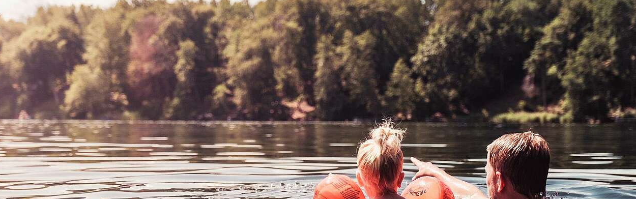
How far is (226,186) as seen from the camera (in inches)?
446

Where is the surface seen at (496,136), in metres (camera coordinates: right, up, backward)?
(7.53, -1.54, -32.77)

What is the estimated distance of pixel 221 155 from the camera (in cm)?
1890

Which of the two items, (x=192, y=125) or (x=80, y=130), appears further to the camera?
(x=192, y=125)

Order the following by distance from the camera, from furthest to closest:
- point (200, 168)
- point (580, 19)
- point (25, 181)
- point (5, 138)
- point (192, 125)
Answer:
point (580, 19) → point (192, 125) → point (5, 138) → point (200, 168) → point (25, 181)

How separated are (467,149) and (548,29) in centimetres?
5767

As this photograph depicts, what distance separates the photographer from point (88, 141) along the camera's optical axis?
89.8 feet

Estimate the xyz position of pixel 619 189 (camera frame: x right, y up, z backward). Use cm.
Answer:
(428, -127, -1111)

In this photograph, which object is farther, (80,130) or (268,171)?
(80,130)

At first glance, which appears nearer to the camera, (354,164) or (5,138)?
(354,164)

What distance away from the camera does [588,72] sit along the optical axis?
66.9 meters

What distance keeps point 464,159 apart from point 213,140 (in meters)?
13.4

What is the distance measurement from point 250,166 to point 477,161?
505 cm

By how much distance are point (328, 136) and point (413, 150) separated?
11290mm

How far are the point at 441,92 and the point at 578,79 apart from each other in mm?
16008

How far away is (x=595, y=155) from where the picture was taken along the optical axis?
18.9m

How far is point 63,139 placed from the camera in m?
28.8

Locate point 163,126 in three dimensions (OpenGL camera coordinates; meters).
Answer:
(-10.40, -1.85, -51.47)

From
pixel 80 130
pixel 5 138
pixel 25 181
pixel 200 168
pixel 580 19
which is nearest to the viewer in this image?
pixel 25 181

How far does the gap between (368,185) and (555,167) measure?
8672 mm

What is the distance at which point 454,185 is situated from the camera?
8.77 metres

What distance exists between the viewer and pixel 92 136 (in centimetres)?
3236

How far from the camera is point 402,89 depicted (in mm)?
78033
